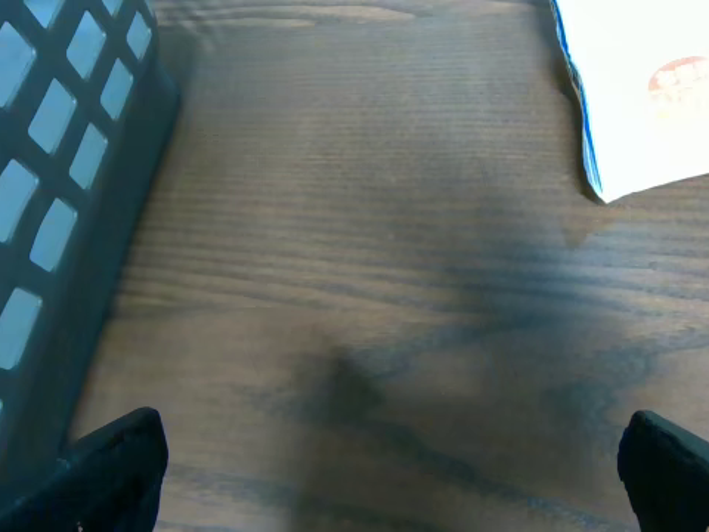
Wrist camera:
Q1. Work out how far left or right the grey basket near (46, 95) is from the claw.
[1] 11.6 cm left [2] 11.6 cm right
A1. 1

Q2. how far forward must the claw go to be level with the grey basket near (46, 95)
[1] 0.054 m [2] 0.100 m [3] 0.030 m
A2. 2

